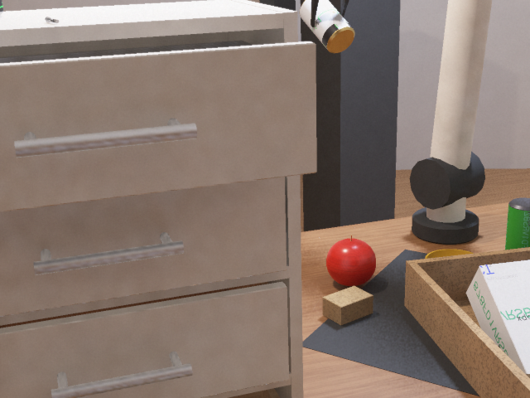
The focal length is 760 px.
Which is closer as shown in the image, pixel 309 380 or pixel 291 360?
pixel 291 360

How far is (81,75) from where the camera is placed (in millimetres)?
525

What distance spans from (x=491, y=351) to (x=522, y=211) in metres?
0.361

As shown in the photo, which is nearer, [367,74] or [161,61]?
[161,61]

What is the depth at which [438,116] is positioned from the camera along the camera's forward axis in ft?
4.477

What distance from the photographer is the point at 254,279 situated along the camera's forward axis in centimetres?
71.8

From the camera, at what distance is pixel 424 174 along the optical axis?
1.399 metres

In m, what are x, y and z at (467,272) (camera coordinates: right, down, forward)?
(0.311, 0.112, 1.167)

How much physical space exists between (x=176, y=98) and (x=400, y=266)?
2.769 ft

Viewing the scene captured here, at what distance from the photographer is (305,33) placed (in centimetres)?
251.5

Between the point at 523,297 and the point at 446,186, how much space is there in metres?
0.437

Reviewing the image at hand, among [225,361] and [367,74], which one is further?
[367,74]

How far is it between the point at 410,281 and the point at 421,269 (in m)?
0.031

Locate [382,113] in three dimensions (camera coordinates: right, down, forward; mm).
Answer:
(363, -266, 2357)

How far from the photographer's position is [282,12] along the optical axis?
0.653 metres

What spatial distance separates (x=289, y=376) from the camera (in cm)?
76.4

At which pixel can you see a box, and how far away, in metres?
(347,305), 1.119 metres

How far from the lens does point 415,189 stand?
1.424 metres
